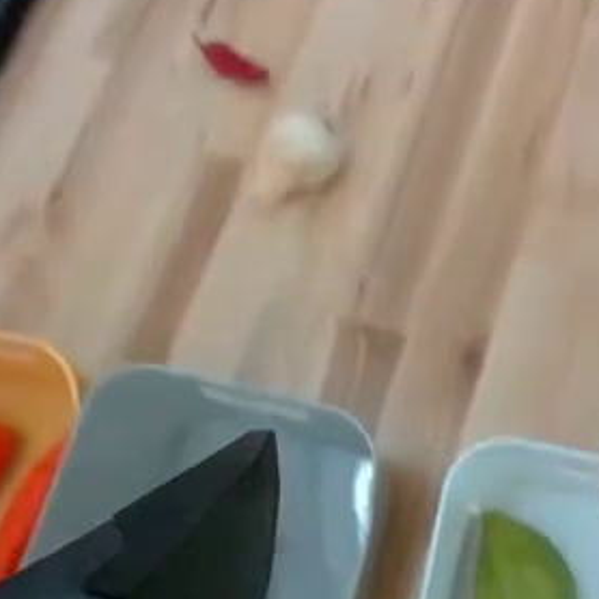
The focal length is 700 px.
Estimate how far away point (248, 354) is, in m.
0.396
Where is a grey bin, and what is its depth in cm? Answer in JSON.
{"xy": [160, 416], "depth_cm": 35.2}
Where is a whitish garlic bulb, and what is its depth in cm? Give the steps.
Position in the image: (298, 164)
Edge pixels: (299, 113), (299, 192)
Size in the image = 192 − 113 = 79 px
Real size ≈ 4.4 cm
Depth = focal length × real size ÷ size in the image = 700 × 4.4 ÷ 79 = 39.0 cm
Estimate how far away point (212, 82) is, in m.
0.462
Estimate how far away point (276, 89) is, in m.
0.450
